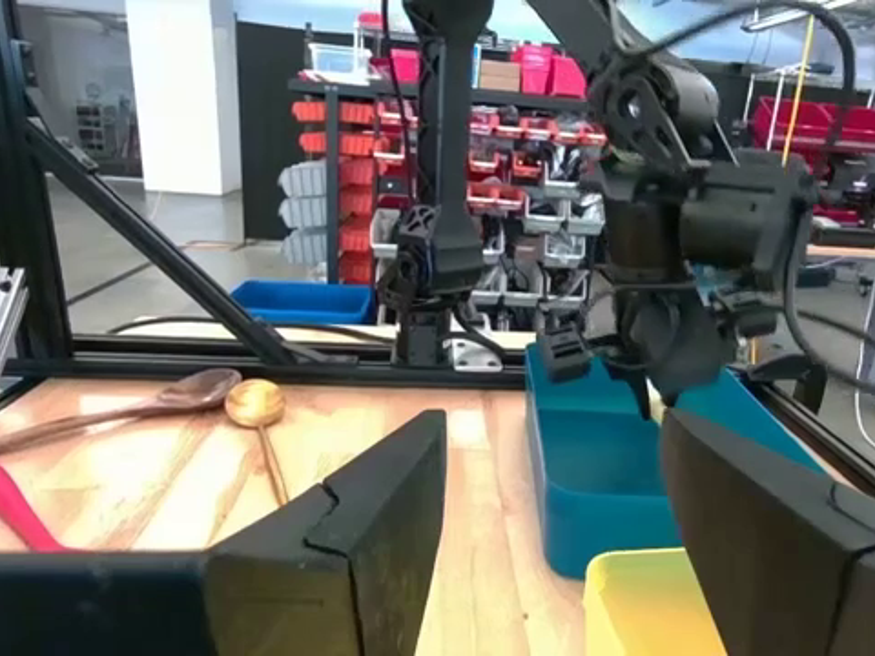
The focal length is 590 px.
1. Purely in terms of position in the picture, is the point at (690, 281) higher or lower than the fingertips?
Higher
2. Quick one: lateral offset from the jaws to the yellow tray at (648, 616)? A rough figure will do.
Right 7 cm
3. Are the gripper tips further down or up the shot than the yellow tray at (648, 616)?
Up
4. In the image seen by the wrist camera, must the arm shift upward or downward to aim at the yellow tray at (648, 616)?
Down
